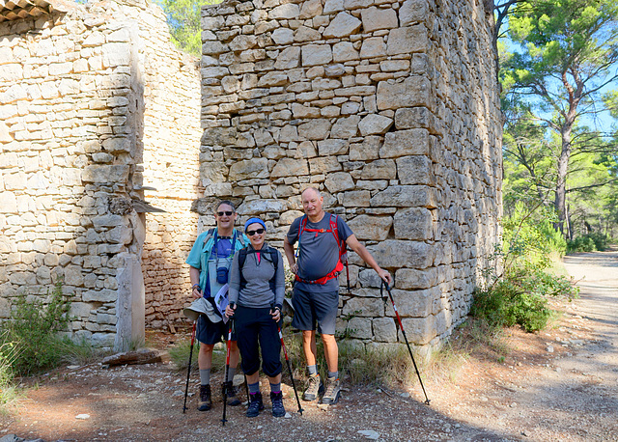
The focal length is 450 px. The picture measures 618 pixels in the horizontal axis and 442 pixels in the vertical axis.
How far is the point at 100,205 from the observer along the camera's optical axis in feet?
22.1

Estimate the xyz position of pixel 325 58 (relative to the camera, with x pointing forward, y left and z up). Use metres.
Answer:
(5.19, -0.20, 1.89)

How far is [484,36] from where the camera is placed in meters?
8.51

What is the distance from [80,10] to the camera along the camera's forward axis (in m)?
6.93

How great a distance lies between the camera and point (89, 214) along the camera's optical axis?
6789mm

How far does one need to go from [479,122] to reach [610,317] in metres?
4.09

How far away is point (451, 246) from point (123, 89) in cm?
530

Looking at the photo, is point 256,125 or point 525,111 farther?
point 525,111

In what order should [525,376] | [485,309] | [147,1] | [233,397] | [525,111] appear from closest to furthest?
[233,397]
[525,376]
[485,309]
[147,1]
[525,111]

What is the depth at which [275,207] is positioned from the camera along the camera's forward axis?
543cm

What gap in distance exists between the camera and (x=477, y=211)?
7414mm

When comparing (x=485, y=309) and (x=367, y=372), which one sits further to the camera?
(x=485, y=309)

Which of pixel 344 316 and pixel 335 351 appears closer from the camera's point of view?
pixel 335 351

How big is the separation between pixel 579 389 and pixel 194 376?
164 inches

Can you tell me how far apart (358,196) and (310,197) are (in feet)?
3.21

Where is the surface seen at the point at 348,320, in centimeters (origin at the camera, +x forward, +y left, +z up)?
(492, -43, -110)

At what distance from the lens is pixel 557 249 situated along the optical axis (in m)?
15.2

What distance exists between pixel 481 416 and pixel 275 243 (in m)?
2.83

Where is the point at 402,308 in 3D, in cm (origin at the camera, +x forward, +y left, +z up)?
(469, -98, -92)

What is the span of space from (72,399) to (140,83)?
4.69m

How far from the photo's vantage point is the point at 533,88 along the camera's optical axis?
760 inches

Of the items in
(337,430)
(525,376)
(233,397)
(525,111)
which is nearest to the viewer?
(337,430)

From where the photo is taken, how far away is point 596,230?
4288cm
